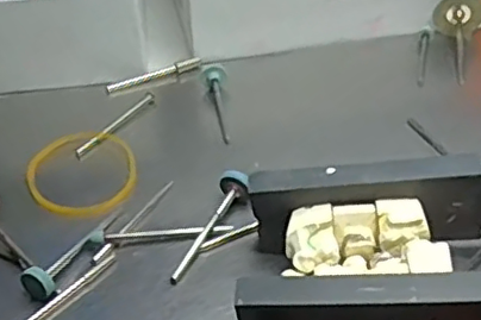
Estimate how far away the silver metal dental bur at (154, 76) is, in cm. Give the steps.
Opposite edges: (107, 91), (202, 61)
True size ≈ 4.3 cm
Apparent size = sqrt((202 - 107)^2 + (91 - 61)^2) = 100 px
Focal length ≈ 700 px
Depth = focal length * true size / apparent size = 700 * 4.3 / 100 = 30.1 cm
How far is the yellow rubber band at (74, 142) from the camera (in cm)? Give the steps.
Opposite edges: (25, 174), (137, 174)
True size ≈ 4.0 cm
Apparent size = 137 - 25 = 112 px
Depth = focal length * true size / apparent size = 700 * 4.0 / 112 = 25.0 cm
